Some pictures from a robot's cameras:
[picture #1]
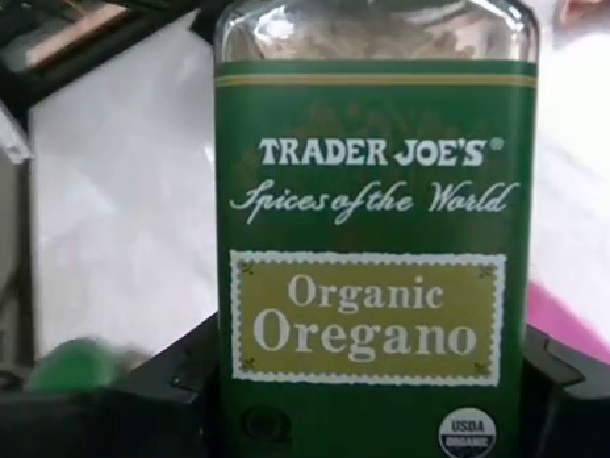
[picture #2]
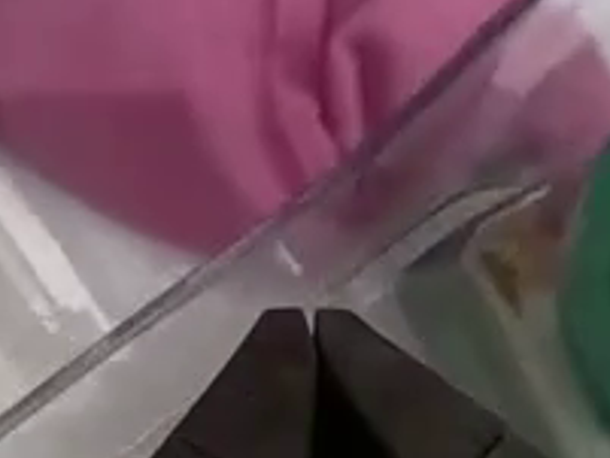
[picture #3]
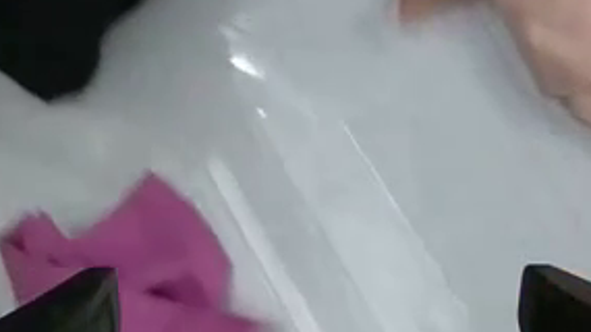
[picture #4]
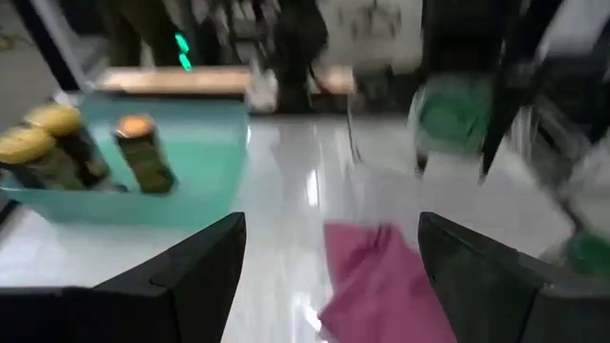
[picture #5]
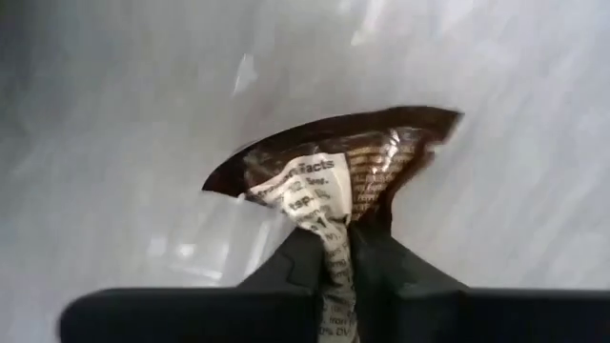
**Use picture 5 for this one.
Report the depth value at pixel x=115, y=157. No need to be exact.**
0.11 m

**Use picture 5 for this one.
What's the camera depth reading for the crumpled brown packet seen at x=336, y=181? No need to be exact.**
0.09 m

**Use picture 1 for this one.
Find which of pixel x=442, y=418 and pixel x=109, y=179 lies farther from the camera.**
pixel x=109, y=179

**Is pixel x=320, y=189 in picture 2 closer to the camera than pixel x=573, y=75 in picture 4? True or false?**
true

